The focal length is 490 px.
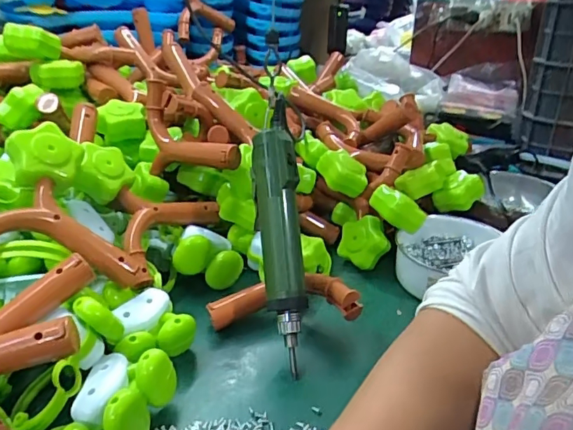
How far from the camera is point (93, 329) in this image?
432 millimetres

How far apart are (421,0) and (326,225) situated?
1.953ft

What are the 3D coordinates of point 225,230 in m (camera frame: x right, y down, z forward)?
(-0.088, 0.022, 0.719)

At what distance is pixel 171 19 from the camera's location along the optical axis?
0.90 m

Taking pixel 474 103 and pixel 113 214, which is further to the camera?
pixel 474 103

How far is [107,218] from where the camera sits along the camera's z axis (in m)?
0.63

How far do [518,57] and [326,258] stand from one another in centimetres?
71.8

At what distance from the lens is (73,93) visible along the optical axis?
0.70 m

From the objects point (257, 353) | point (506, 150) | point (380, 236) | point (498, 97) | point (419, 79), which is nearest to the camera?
point (257, 353)

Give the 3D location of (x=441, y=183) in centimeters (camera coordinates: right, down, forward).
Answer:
(20.9, -4.2, 66.4)

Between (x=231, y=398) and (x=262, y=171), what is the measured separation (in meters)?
0.23

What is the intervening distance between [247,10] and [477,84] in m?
0.51

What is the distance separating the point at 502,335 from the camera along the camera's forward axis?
334 millimetres

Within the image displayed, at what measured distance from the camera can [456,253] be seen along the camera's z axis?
647 mm

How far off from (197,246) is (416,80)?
0.73m

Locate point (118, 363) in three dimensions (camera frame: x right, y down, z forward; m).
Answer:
(-0.150, 0.133, 0.441)

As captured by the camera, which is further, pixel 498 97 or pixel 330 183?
pixel 498 97

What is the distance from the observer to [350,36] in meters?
1.12

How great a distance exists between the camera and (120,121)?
638mm

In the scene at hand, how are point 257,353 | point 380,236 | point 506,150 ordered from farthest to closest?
point 506,150 > point 380,236 > point 257,353

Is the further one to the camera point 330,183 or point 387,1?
point 387,1

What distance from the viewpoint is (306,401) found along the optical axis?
465mm

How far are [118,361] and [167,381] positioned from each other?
1.87 inches
